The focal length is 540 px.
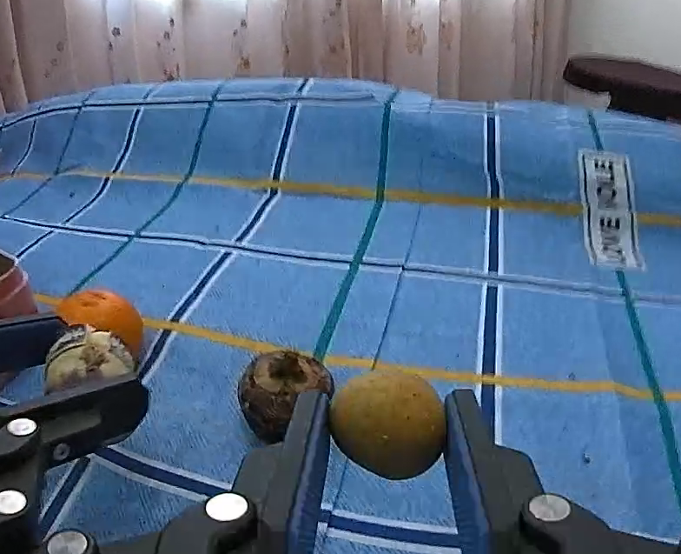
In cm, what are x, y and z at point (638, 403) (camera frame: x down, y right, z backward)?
(5.4, 12.4, -19.5)

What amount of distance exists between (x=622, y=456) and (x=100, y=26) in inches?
47.21

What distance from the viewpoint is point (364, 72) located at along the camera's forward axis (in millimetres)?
1498

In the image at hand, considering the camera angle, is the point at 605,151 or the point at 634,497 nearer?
the point at 634,497

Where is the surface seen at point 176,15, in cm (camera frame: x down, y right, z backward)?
(-61.9, -40.1, -112.4)

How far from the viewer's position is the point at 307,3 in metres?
1.324

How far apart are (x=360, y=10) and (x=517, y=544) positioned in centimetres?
154.9

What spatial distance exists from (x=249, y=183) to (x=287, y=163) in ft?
0.104

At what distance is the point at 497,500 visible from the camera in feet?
0.259

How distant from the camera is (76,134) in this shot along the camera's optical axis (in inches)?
18.08

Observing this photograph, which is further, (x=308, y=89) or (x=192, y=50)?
(x=192, y=50)

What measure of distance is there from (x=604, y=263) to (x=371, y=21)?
136.0 centimetres

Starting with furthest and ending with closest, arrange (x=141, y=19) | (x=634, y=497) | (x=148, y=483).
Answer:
(x=141, y=19), (x=148, y=483), (x=634, y=497)

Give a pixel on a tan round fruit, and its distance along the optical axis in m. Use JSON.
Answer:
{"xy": [389, 423], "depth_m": 0.107}

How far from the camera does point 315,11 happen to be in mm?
1329

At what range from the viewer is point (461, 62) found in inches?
74.78

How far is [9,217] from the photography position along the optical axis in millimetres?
384

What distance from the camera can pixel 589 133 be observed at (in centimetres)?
33.7
